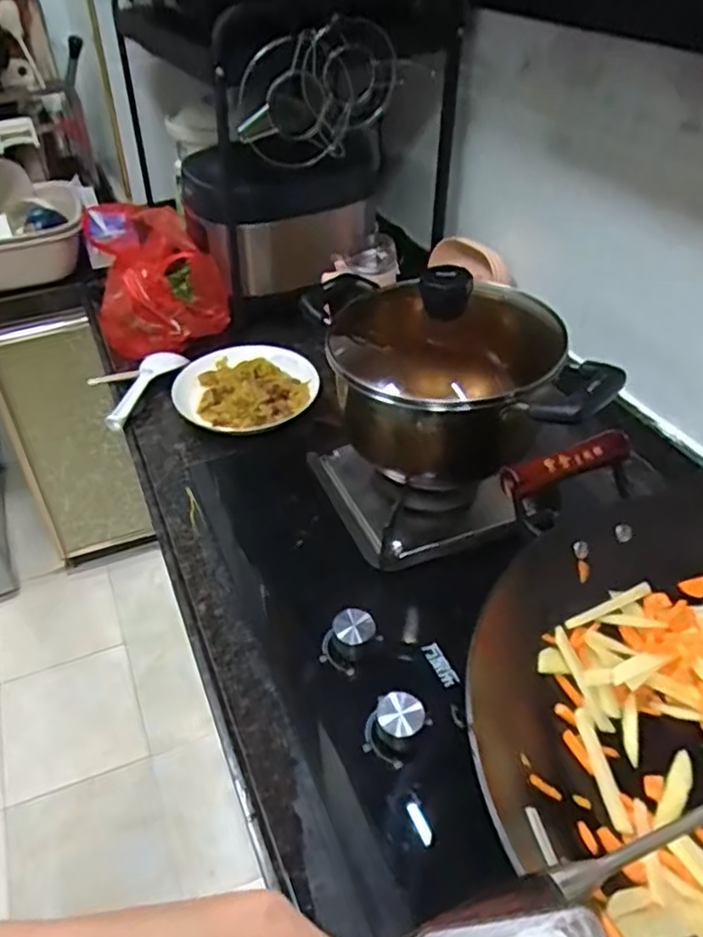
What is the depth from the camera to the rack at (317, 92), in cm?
84.6
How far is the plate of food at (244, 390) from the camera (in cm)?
90.9
